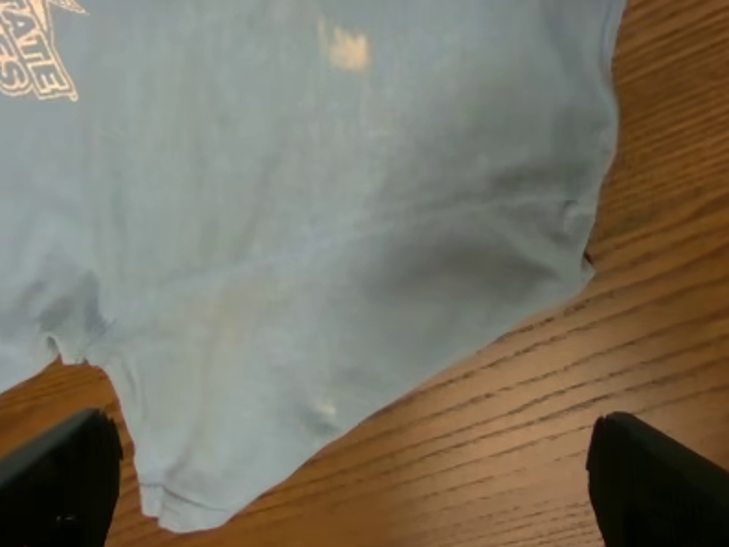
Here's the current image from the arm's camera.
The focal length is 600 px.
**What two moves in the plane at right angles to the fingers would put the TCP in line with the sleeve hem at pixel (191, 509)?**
Left 0.075 meters, then down 0.163 meters.

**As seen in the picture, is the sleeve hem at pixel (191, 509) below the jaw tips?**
Yes.

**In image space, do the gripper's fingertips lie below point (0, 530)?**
No.

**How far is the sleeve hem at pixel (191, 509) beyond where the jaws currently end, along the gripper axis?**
0.123 meters.

